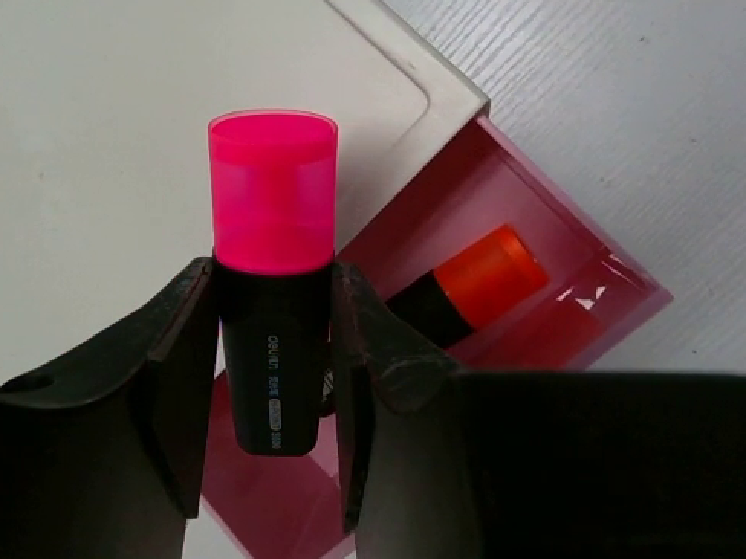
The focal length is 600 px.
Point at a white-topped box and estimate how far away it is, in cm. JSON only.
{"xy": [95, 110], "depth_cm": 19.2}
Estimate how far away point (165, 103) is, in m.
0.18
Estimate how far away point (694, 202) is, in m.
0.28
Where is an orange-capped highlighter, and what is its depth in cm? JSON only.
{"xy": [480, 278], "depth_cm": 21.6}
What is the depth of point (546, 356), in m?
0.18
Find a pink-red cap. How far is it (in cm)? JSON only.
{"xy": [271, 187], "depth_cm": 12.4}
